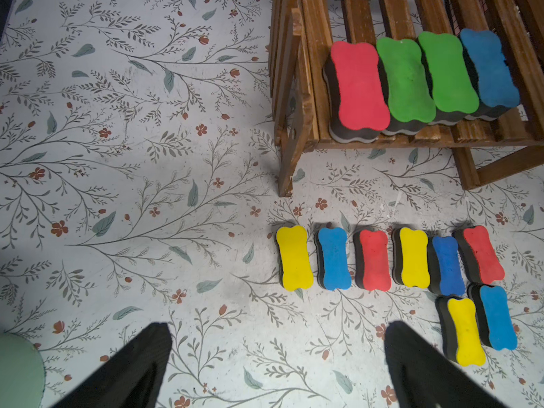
nearest pick (the spot at x=408, y=60, the spot at x=415, y=327) - The spot at x=408, y=60.
the spot at x=121, y=176 depth - 301 millimetres.
nearer of the spot at x=21, y=18 and the spot at x=519, y=124 - The spot at x=519, y=124.
sensor-to-spot at x=453, y=315 distance - 279 millimetres.
viewer distance to the spot at x=475, y=380 - 283 millimetres.
